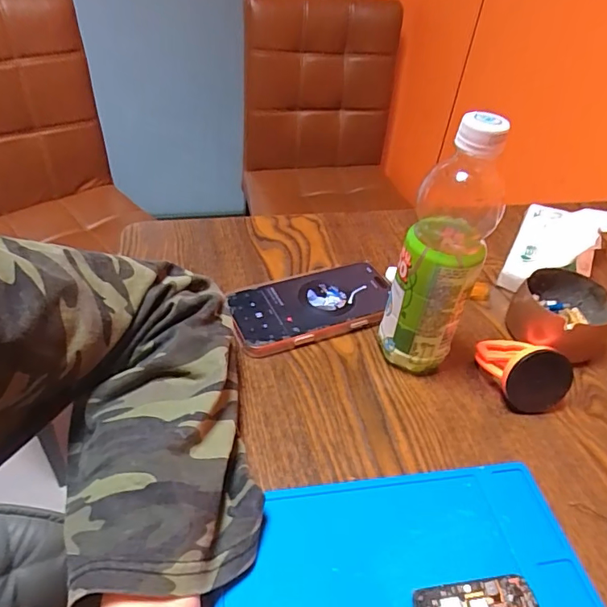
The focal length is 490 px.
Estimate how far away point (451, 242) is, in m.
0.351
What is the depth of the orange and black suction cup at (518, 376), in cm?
40.9
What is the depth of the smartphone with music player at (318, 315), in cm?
46.8
